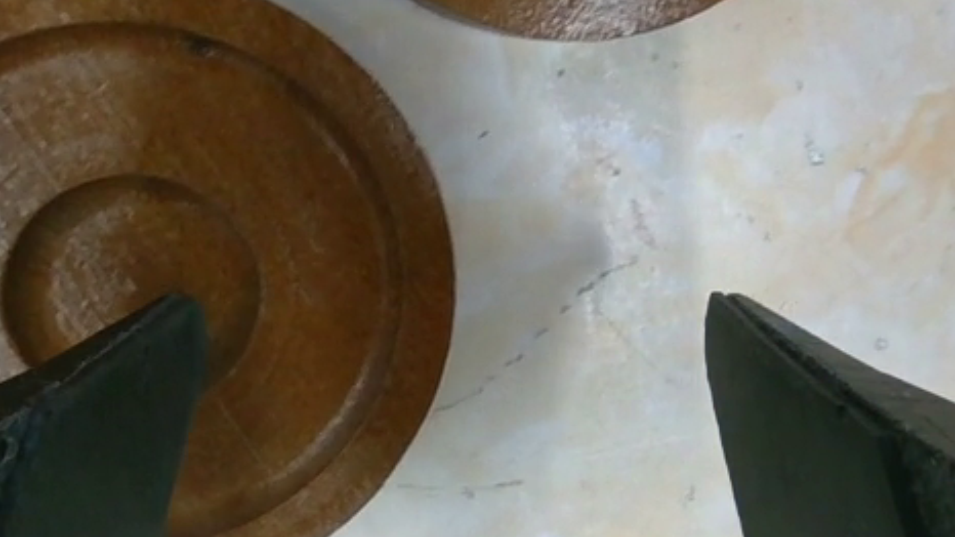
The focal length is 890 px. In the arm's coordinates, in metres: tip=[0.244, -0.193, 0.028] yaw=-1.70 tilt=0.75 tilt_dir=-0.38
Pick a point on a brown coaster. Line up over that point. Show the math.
Brown coaster: at (99, 142)
Going straight down, the gripper lands at: (439, 306)
Error right in the picture ≈ -0.055 m
Error up in the picture ≈ 0.030 m
Picture right, in the arm's axes = (cos(yaw), sin(yaw)) = (cos(-1.70), sin(-1.70)) = (-0.129, -0.992)
Picture up, in the arm's axes = (-sin(yaw), cos(yaw)) = (0.992, -0.129)
Move = error right × picture right + error up × picture up = -0.055 × (-0.129, -0.992) + 0.030 × (0.992, -0.129) = (0.037, 0.051) m
Target = tip + move = (0.244, -0.193) + (0.037, 0.051) = (0.281, -0.142) m
Length of the move = √(0.037² + 0.051²) = 0.063 m
Lined up before moving (within 0.02 m)? 0.063 ≥ 0.02, so no
